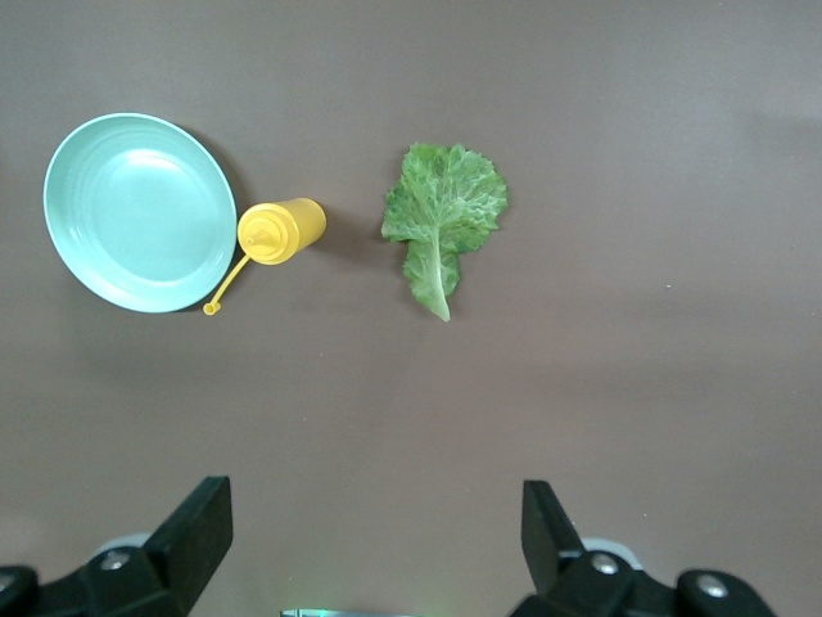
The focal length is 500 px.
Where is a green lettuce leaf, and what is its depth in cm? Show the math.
Pixel: (446, 202)
Opposite edges: (406, 276), (472, 151)
Apparent span = √((472 − 406)² + (276 − 151)²) = 141 px
Physical span ≈ 14.0 cm
Distance from the camera = focal length × physical span / apparent span = 500 × 14.0 / 141 = 49.6 cm
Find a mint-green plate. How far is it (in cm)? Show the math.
Pixel: (141, 212)
Opposite edges: (139, 115), (139, 310)
Apparent span = 310 − 115 = 195 px
Physical span ≈ 19.8 cm
Distance from the camera = focal length × physical span / apparent span = 500 × 19.8 / 195 = 50.8 cm
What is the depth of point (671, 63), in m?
0.467
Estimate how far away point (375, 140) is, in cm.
49.7
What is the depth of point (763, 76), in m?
0.467
